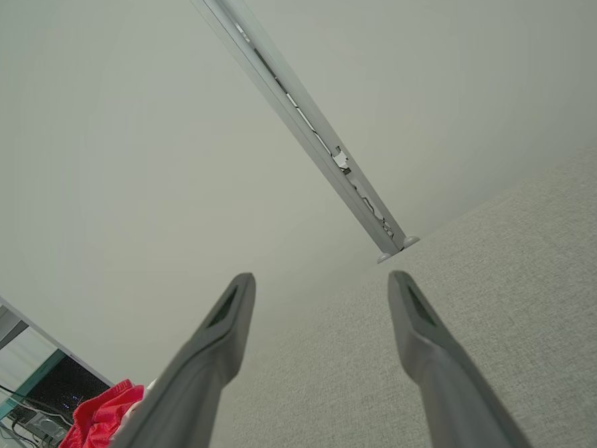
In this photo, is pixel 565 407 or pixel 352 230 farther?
pixel 352 230

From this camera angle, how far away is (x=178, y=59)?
2.235 ft

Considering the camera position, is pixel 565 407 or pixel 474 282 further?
pixel 474 282

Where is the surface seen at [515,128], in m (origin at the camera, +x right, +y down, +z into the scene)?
(0.420, -0.186, 0.628)

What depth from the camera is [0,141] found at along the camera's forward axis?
803mm

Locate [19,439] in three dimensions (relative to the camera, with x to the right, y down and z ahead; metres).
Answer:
(-1.453, 1.114, 1.632)

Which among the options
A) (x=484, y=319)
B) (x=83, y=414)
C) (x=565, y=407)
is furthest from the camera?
(x=83, y=414)

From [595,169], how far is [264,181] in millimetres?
574

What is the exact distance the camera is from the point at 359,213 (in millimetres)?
746

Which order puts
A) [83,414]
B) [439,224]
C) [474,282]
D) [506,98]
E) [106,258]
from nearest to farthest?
[474,282], [83,414], [506,98], [439,224], [106,258]

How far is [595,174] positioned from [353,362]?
1.028 ft

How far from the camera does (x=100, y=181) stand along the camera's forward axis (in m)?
0.81

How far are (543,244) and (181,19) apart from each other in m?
0.70

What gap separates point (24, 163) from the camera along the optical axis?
816 millimetres

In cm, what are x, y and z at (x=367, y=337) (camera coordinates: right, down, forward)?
(7.2, 11.9, 33.3)

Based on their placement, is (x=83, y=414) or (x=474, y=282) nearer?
(x=474, y=282)

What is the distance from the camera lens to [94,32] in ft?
2.24

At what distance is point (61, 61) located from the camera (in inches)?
28.08

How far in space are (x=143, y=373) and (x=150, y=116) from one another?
2.591ft

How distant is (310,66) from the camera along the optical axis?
653 mm

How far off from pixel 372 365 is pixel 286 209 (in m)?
0.51

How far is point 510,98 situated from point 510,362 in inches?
22.71

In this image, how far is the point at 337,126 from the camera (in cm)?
68.8
